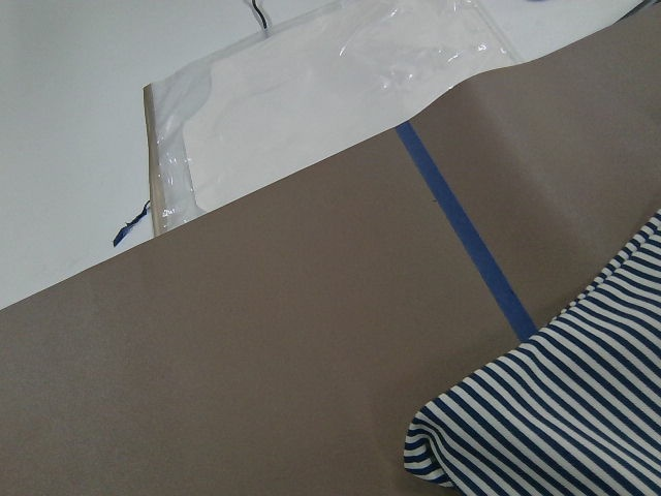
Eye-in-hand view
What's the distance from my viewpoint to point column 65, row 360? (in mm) I'd say 309 mm.
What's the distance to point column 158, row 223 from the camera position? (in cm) Estimated at 46.7 cm.
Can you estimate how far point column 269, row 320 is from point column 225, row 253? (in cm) Around 5.8 cm, point to point.
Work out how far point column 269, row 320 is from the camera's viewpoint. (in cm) Somewhere near 28.2 cm.
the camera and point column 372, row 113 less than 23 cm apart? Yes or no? No
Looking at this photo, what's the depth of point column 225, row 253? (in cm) Depth: 31.1 cm.
